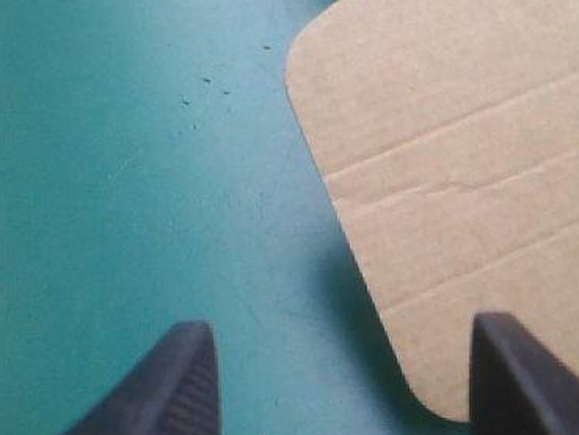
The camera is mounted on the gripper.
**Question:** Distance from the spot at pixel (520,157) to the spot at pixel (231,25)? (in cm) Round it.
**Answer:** 15 centimeters

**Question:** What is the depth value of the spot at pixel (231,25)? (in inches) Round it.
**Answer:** 13 inches

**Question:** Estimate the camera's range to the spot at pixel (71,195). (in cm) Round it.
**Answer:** 30 centimeters

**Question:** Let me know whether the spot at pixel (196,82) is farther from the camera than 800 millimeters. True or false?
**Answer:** false

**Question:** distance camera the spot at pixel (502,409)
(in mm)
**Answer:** 100 millimeters

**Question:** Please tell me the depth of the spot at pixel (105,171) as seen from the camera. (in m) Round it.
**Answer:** 0.30 meters

